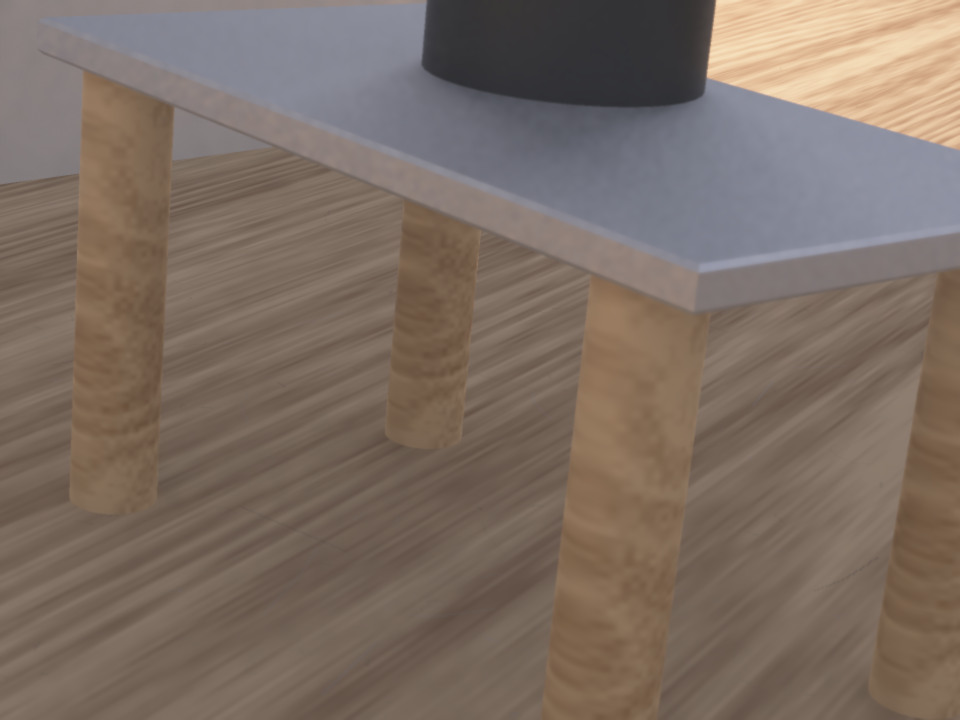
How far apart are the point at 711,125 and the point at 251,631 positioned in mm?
136

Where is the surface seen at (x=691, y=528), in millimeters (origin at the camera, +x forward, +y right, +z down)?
(492, 50, 40)

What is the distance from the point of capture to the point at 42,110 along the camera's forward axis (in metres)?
0.735

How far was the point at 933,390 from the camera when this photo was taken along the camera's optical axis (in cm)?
39.4

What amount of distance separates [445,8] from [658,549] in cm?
13.6

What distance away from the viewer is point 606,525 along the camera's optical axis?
1.102ft

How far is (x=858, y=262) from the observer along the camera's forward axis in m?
0.332

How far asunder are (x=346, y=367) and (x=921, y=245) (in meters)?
0.262

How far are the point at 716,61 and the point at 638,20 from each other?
2.302 feet

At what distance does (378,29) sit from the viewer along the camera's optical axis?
1.559 feet

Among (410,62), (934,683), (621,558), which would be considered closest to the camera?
(621,558)

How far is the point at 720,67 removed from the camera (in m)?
1.084

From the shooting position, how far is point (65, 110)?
74.3 centimetres

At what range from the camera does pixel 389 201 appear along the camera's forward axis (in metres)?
0.758

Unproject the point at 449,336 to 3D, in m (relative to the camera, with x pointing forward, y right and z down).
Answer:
(0.517, -0.008, -0.006)

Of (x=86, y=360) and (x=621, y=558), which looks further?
(x=86, y=360)

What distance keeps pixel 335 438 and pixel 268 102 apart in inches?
6.00

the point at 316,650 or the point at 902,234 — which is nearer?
the point at 902,234

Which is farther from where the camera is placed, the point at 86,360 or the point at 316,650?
the point at 86,360

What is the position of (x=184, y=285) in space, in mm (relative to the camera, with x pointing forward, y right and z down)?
(638, -90, -23)

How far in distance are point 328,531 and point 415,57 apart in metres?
0.108

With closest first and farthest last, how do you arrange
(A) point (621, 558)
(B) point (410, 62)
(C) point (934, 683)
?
(A) point (621, 558) → (C) point (934, 683) → (B) point (410, 62)

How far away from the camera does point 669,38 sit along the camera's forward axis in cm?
41.6
